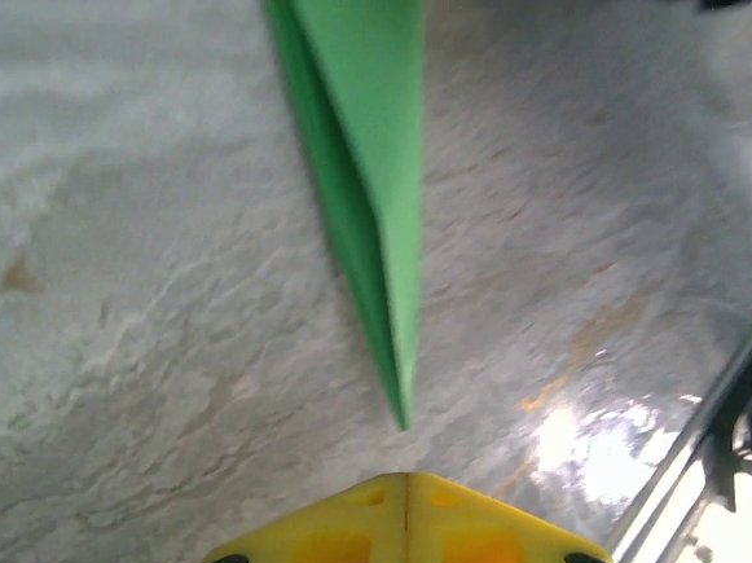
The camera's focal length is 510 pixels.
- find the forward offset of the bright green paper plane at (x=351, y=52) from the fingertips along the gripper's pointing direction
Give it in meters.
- about 0.038 m
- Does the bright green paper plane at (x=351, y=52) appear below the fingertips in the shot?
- no
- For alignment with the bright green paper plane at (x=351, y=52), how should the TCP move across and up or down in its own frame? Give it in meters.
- left 0.010 m, up 0.075 m
